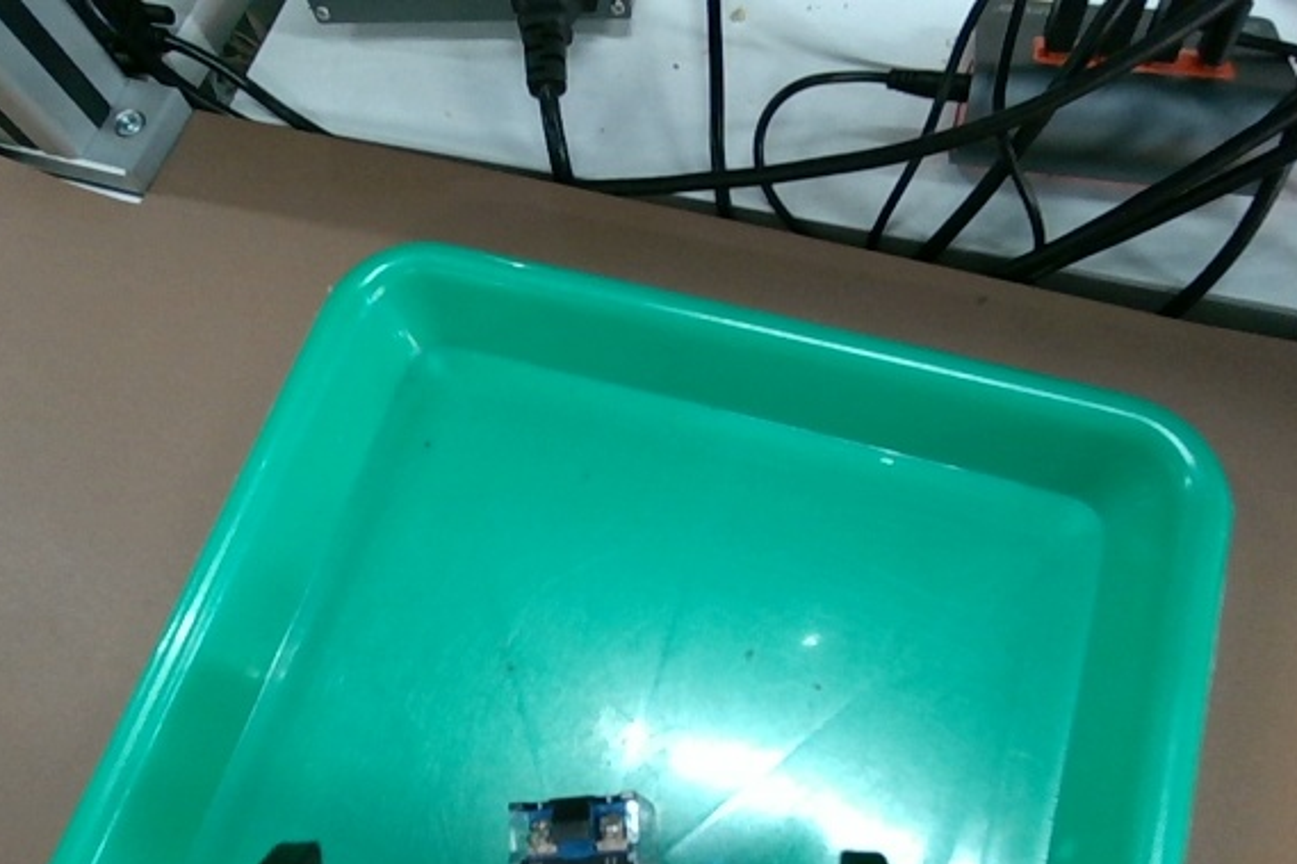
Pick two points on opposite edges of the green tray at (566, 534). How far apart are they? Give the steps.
Physical size ~ 24.9 cm
Edge pixels: (170, 629), (1184, 847)
Size in pixels = sqrt((1184 - 170)**2 + (847 - 629)**2) = 1037 px
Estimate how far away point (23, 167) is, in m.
0.321
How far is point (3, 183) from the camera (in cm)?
32.0
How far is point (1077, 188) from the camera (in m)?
0.274
